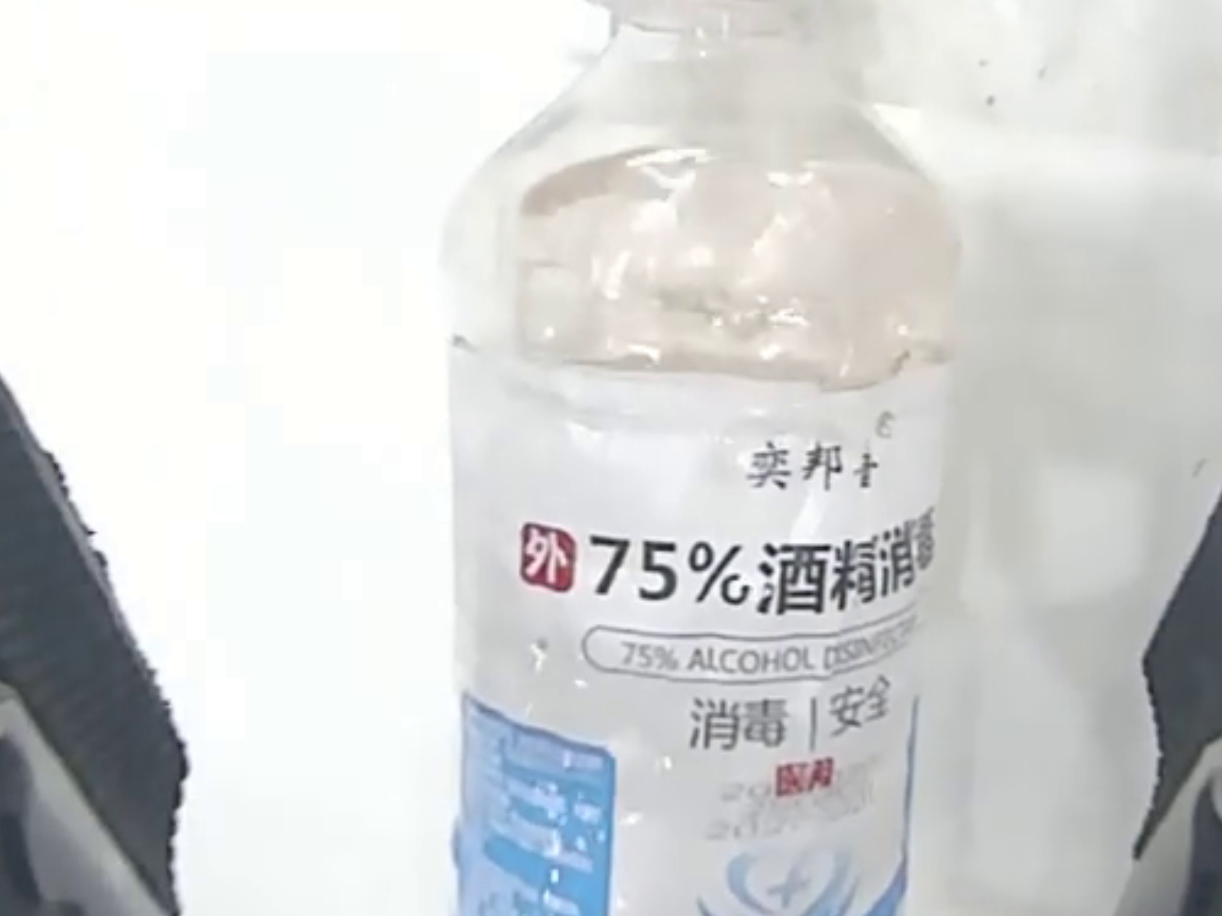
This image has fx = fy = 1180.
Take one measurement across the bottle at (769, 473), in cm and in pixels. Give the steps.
True size ~ 5.7 cm
Edge pixels: (455, 472), (940, 475)
Apparent size = sqrt((940 - 455)**2 + (475 - 472)**2) = 485 px
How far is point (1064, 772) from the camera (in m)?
0.185
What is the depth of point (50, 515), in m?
0.110
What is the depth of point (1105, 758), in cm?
18.3
